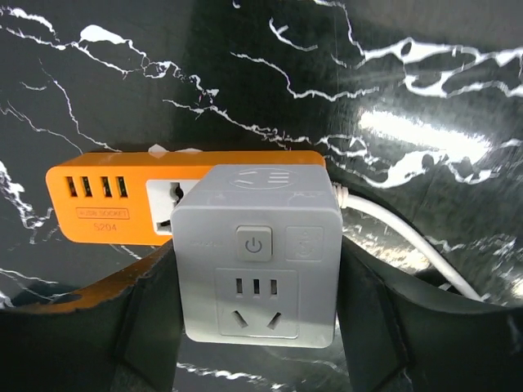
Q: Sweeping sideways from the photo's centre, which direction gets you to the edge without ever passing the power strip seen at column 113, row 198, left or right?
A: right
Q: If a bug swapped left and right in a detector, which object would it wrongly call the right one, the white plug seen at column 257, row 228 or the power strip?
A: the power strip
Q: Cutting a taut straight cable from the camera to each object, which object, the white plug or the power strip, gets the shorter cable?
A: the white plug
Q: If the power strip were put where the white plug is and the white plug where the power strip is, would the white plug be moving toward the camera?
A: no
